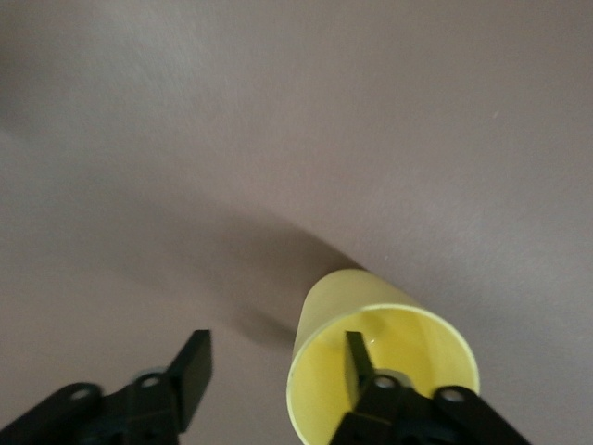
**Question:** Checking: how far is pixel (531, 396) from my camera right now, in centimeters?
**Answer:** about 23.7 cm

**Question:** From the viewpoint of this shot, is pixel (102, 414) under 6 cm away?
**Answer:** no

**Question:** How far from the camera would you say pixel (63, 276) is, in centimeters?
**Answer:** about 21.1 cm

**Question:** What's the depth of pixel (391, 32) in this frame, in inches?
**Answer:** about 7.8 in

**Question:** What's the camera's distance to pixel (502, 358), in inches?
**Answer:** about 9.1 in

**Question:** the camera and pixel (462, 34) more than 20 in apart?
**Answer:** no

